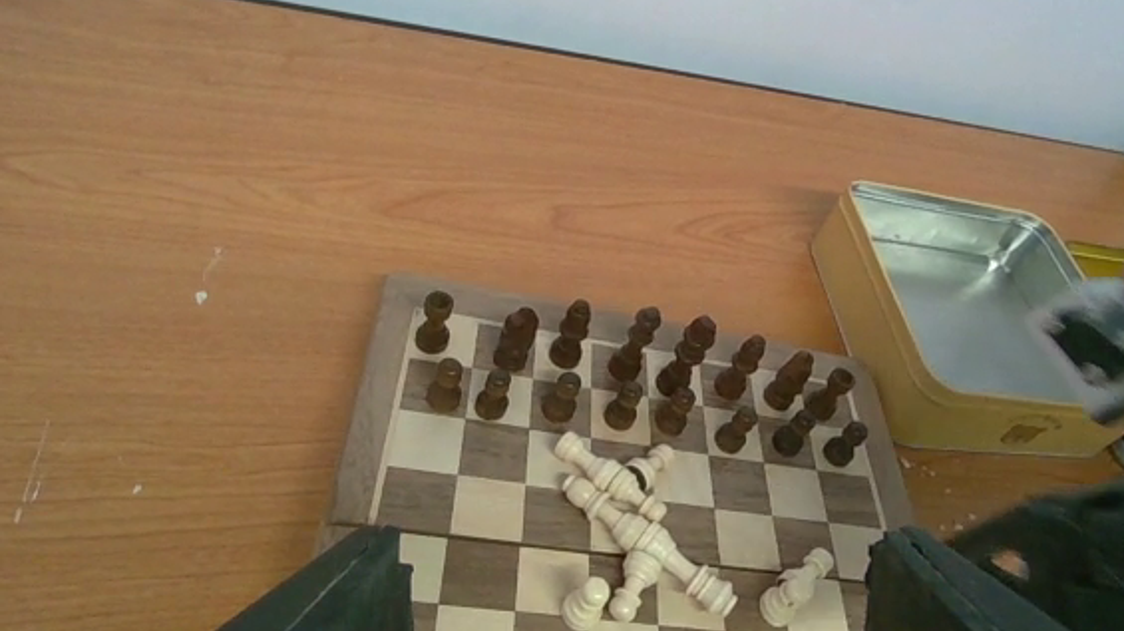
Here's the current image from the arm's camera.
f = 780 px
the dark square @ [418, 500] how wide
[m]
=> It measures about 0.030 metres.
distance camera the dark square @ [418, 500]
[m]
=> 0.333 metres or so.
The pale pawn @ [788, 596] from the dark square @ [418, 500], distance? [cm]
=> About 16.8 centimetres, straight-line.
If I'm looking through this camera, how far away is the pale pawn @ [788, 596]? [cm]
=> 34.4 centimetres.
